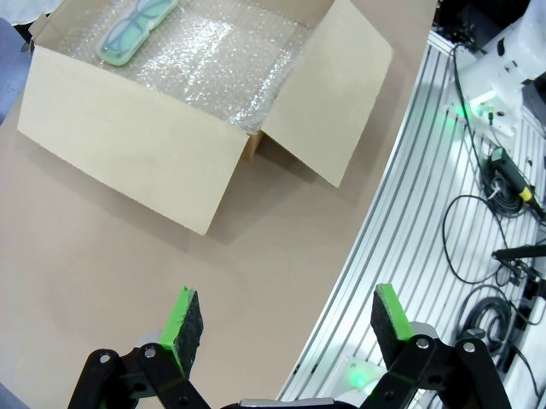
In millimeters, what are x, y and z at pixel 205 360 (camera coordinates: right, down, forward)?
(-87, 196, 359)

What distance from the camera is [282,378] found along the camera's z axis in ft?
1.21

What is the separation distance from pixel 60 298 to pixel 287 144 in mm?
364

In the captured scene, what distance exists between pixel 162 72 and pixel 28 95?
206mm

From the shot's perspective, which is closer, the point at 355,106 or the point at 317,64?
the point at 317,64

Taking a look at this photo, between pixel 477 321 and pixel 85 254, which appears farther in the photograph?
pixel 477 321

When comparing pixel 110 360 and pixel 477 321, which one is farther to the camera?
pixel 477 321

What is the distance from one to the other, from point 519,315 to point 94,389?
0.87 meters

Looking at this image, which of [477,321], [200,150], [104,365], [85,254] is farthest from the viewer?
[477,321]

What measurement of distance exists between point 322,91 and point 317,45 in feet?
0.19

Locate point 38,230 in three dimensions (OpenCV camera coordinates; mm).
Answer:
(-335, 31, 353)

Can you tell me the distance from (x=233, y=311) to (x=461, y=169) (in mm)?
595

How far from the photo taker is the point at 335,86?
344mm

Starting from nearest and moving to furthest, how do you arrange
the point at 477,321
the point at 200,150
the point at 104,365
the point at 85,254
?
the point at 104,365 → the point at 200,150 → the point at 85,254 → the point at 477,321

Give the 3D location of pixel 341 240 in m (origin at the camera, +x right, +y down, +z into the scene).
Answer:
(0.092, 0.042, 0.405)

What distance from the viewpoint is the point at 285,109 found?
309 millimetres

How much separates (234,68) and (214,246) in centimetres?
25.2

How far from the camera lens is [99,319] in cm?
34.9

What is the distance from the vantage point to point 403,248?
579mm

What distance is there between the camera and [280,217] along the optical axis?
39.9cm

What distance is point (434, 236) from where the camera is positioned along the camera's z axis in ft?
1.94

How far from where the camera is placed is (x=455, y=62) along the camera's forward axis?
657 millimetres

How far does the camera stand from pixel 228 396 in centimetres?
35.4
